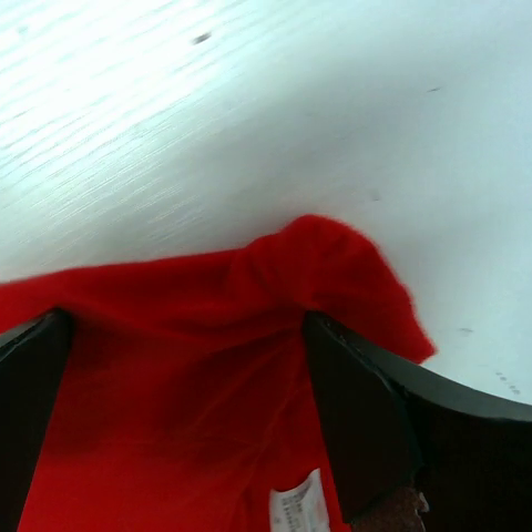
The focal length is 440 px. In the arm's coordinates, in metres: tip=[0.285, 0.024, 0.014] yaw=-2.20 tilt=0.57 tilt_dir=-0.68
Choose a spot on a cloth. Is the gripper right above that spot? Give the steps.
Cloth: pixel (216, 367)
Spot straight below the gripper: (187, 320)
Gap right in the image ~ 0.010 m
Gap up in the image ~ -0.019 m
Image right, in the arm's axes = (cos(yaw), sin(yaw)) = (cos(-2.20), sin(-2.20)) = (-0.589, -0.808)
Image up, in the arm's axes = (-sin(yaw), cos(yaw)) = (0.808, -0.589)
Move = gap right * image right + gap up * image up = 0.010 * (-0.589, -0.808) + (-0.019) * (0.808, -0.589) = (-0.021, 0.003) m
New position = tip + move = (0.285, 0.024) + (-0.021, 0.003) = (0.264, 0.027) m
Distance to move = sqrt((-0.021)**2 + 0.003**2) = 0.021 m
Lined up (within 0.02 m)? 0.021 >= 0.02, so no
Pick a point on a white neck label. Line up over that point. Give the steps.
White neck label: pixel (299, 504)
Spot straight below the gripper: (187, 320)
Gap right in the image ~ 0.044 m
Gap up in the image ~ -0.078 m
Image right, in the arm's axes = (cos(yaw), sin(yaw)) = (cos(-2.20), sin(-2.20)) = (-0.589, -0.808)
Image up, in the arm's axes = (-sin(yaw), cos(yaw)) = (0.808, -0.589)
Move = gap right * image right + gap up * image up = 0.044 * (-0.589, -0.808) + (-0.078) * (0.808, -0.589) = (-0.089, 0.010) m
New position = tip + move = (0.285, 0.024) + (-0.089, 0.010) = (0.196, 0.034) m
Distance to move = sqrt((-0.089)**2 + 0.010**2) = 0.090 m
Lined up already (within 0.02 m)? 0.090 >= 0.02, so no
